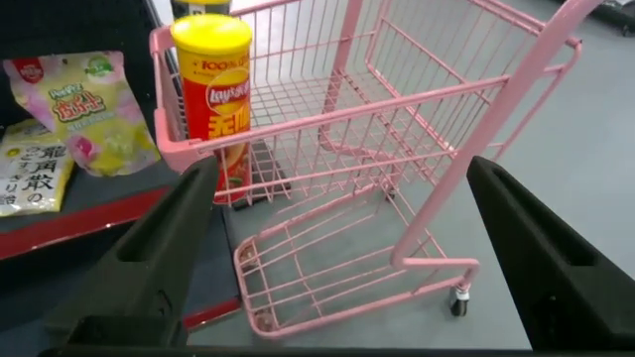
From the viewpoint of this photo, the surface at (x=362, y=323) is 88.1 cm away.
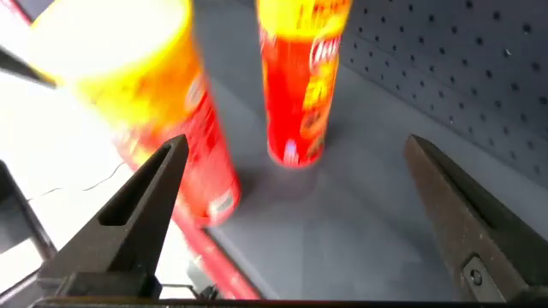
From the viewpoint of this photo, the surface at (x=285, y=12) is 15.9 cm away.
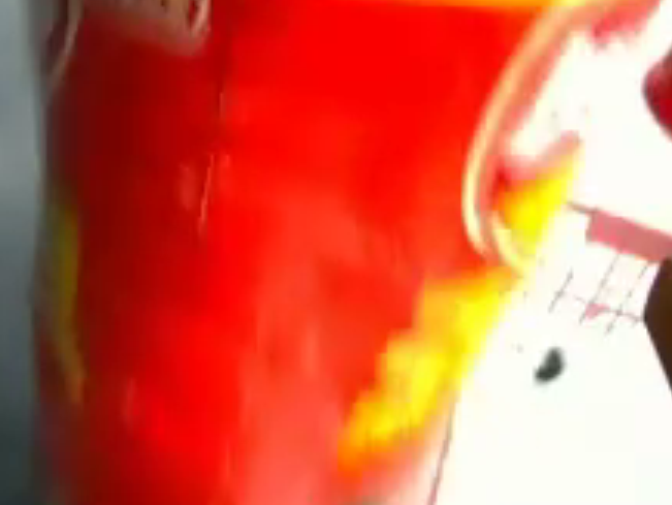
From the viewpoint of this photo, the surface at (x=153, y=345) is 13.1 cm away.
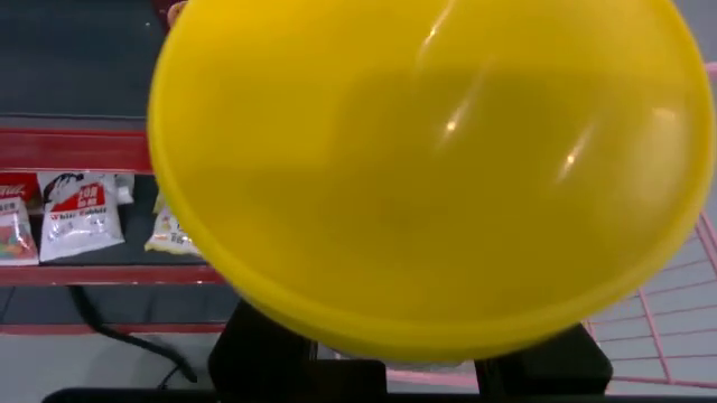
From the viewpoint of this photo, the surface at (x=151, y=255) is 66.7 cm away.
